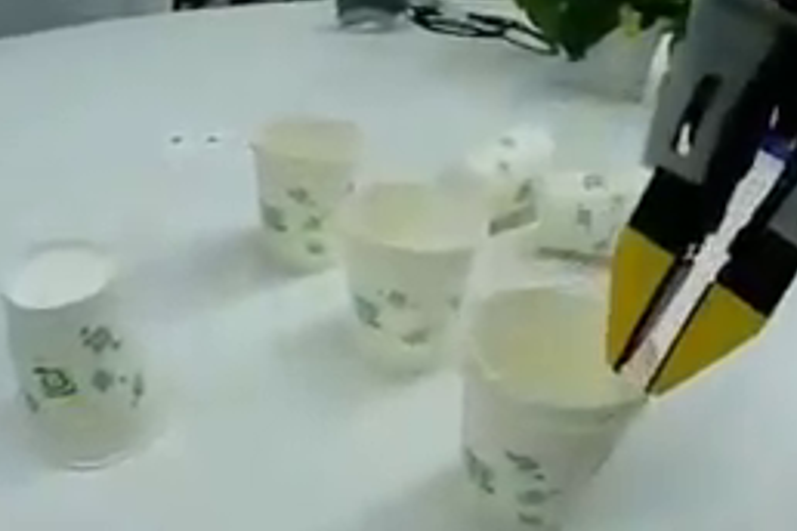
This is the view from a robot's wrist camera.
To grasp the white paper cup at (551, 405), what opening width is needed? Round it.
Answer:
~6cm
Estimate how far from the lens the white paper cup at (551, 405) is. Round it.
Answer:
~22cm
